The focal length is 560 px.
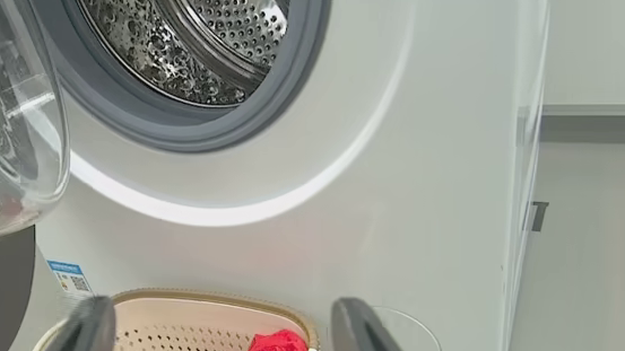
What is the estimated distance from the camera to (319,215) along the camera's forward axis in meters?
0.49

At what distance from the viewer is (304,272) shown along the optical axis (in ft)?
1.76

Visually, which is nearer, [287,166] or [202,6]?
[287,166]

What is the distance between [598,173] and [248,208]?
618mm

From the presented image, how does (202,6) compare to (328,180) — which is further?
(202,6)

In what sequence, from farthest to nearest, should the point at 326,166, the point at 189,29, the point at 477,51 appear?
the point at 189,29 > the point at 326,166 > the point at 477,51

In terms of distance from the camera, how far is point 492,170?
42.6cm

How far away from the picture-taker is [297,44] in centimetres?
43.8

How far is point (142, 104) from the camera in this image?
0.54 m

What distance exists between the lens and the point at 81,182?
0.58 meters

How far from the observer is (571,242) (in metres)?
0.80

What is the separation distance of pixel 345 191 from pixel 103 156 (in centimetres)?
26.8

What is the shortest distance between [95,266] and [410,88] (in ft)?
1.46

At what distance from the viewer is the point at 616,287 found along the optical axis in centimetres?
71.3

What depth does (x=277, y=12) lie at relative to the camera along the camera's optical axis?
2.553ft

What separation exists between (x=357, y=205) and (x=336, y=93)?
0.09 meters

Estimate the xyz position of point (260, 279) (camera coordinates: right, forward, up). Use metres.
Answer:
(-0.053, 0.563, -0.103)

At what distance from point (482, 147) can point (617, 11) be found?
0.59 metres

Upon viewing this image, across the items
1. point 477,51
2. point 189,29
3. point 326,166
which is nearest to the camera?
point 477,51

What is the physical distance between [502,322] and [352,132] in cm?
20.5

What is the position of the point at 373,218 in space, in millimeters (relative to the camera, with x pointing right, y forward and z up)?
(47, 479, -35)

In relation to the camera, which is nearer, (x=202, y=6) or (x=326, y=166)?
(x=326, y=166)

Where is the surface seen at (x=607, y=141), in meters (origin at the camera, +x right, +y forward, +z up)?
(0.455, 1.011, 0.049)
